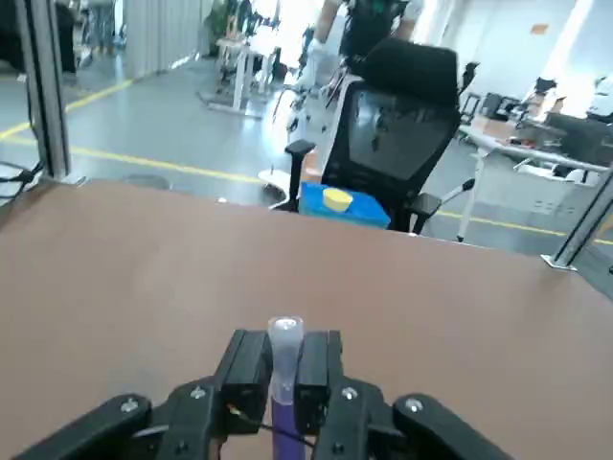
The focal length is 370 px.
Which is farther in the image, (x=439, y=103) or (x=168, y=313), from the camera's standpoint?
(x=439, y=103)

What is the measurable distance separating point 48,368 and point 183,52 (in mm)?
5811

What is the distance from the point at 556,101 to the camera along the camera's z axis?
158.87 inches

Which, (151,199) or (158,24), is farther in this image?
(158,24)

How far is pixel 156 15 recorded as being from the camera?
4542mm

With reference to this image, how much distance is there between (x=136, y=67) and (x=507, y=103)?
420.8 cm

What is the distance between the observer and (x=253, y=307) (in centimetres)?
54.0

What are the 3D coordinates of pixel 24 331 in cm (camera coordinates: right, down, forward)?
(-32.9, 11.2, 42.3)

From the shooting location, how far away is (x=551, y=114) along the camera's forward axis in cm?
243.1

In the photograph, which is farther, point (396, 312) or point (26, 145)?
point (26, 145)

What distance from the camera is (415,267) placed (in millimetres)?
729

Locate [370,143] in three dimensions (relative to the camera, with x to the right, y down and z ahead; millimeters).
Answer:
(258, -385, 1572)

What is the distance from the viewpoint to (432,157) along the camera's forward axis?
1478mm

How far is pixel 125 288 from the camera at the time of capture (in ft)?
1.693

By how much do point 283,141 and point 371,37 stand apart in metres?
1.931

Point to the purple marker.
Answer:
[283,382]

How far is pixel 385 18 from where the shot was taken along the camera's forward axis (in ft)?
6.172

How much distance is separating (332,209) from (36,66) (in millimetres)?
957
